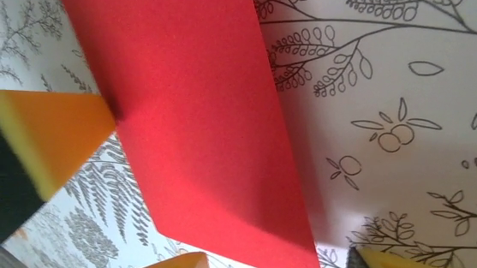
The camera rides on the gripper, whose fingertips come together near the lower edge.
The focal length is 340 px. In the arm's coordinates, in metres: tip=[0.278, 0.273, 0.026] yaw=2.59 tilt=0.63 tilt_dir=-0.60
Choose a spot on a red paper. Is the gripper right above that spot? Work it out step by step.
Red paper: at (158, 4)
Going straight down, the gripper lands at: (301, 242)
Error right in the picture: about -0.047 m
Error up in the picture: about 0.067 m
Picture right, in the arm's axes = (cos(yaw), sin(yaw)) = (cos(2.59), sin(2.59)) = (-0.852, 0.524)
Picture up, in the arm's axes = (-sin(yaw), cos(yaw)) = (-0.524, -0.852)
Move = error right * picture right + error up * picture up = -0.047 * (-0.852, 0.524) + 0.067 * (-0.524, -0.852) = (0.005, -0.082) m
Target = tip + move = (0.278, 0.273) + (0.005, -0.082) = (0.283, 0.191) m
Distance to move = sqrt(0.005^2 + (-0.082)^2) = 0.082 m
Lined up (within 0.02 m)? 0.082 >= 0.02, so no
